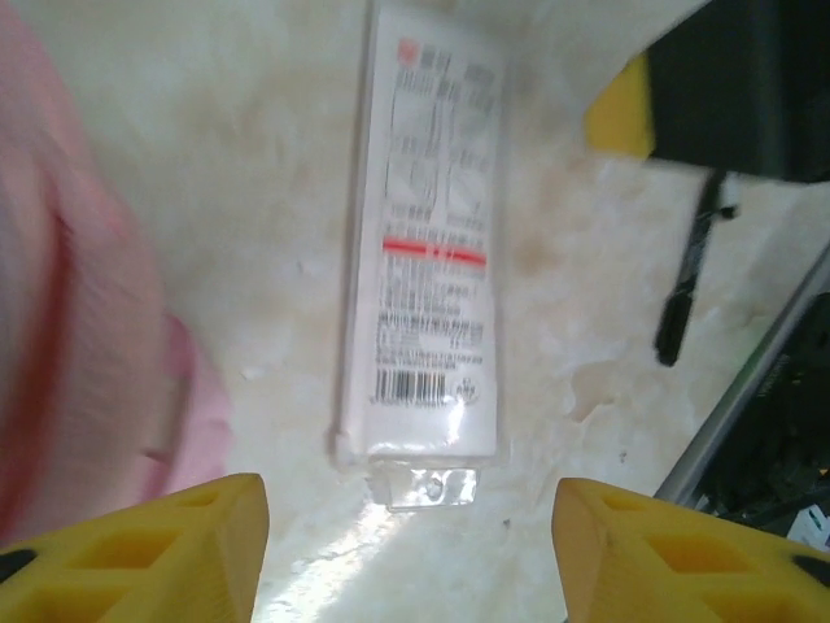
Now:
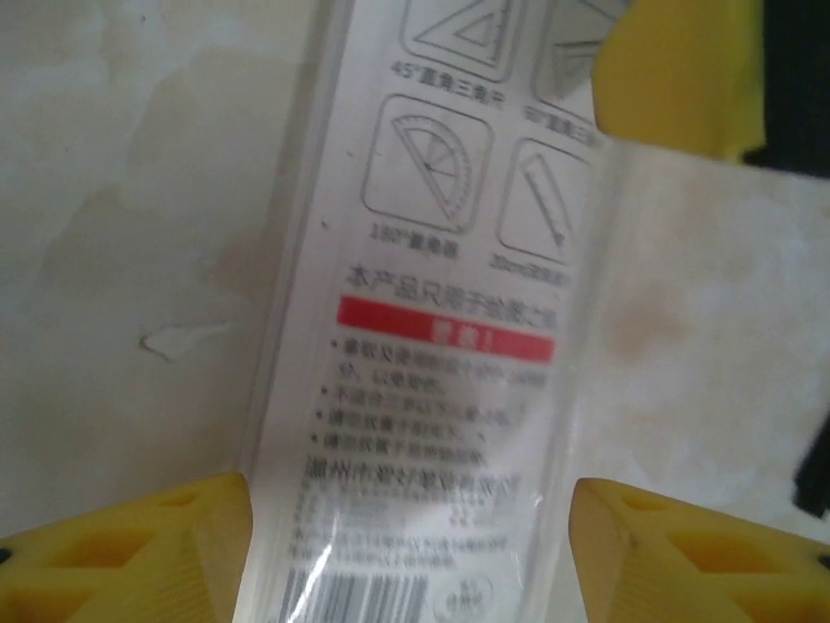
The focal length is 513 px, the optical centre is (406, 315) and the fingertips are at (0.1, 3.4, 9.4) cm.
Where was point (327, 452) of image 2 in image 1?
[387, 309]
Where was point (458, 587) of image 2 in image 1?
[461, 381]
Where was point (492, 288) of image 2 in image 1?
[450, 232]
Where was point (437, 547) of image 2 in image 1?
[447, 358]
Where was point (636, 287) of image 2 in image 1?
[523, 231]
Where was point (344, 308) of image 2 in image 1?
[385, 243]
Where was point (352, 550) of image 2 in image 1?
[405, 359]
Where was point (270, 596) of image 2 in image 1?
[370, 383]
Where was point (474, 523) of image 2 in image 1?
[462, 345]
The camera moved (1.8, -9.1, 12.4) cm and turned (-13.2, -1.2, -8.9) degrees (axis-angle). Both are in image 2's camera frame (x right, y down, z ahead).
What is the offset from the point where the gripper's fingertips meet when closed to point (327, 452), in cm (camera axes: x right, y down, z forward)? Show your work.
Match in image 1: (387, 309)
Lens distortion: small
Corrected for the turn = (387, 309) rotated by (13.2, 1.2, 8.9) degrees = (408, 187)
Disparity in y = 187 - 452 = -265 px
Pixels from centre = 187 - 315 = -128 px
Depth = (focal length × move down - pixels from centre × move ahead) / disparity = (513 × (-9.1) - (-128) × 12.4) / (-265) = (-4668.3 - (-1587.2)) / (-265) = -3081.1 / (-265) = 11.6 cm
Right of the camera = (x - centre x) × depth / focal length = (327 - 406) × 11.6 / 513 = -1.8 cm
Down from the camera = (y - centre y) × depth / focal length = (452 - 315) × 11.6 / 513 = 3.1 cm
From the fingertips = (right, down, depth) - fingertips = (-1.8, 3.1, 11.6) - (0.1, 3.4, 9.4) = (-1.9, -0.3, 2.2) cm
Would closing now pinch that exact spot? no
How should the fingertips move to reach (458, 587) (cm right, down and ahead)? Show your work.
Match in image 1: (461, 381)
Lens distortion: small
Corrected for the turn = (461, 381) rotated by (13.2, 1.2, 8.9) degrees = (470, 271)
Disparity in y = 271 - 587 = -316 px
Pixels from centre = 271 - 315 = -44 px
Depth = (focal length × move down - pixels from centre × move ahead) / disparity = (513 × (-9.1) - (-44) × 12.4) / (-316) = (-4668.3 - (-545.6)) / (-316) = -4122.7 / (-316) = 13.0 cm
Right of the camera = (x - centre x) × depth / focal length = (458 - 406) × 13.0 / 513 = 1.3 cm
Down from the camera = (y - centre y) × depth / focal length = (587 - 315) × 13.0 / 513 = 6.9 cm
From the fingertips = (right, down, depth) - fingertips = (1.3, 6.9, 13.0) - (0.1, 3.4, 9.4) = (1.2, 3.5, 3.6) cm
Would closing now pinch that exact spot? no
